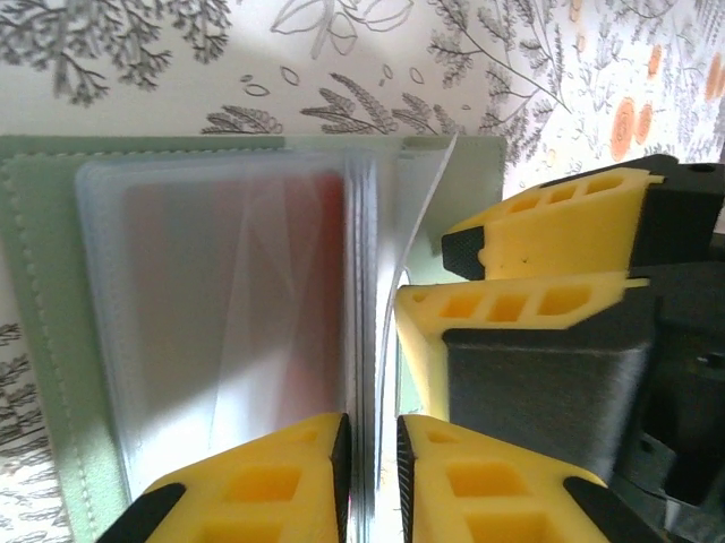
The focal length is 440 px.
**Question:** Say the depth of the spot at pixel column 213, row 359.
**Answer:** Roughly 0.108 m.

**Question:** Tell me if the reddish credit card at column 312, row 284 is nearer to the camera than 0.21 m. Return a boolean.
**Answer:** True

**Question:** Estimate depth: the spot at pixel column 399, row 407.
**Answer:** Its depth is about 0.168 m.

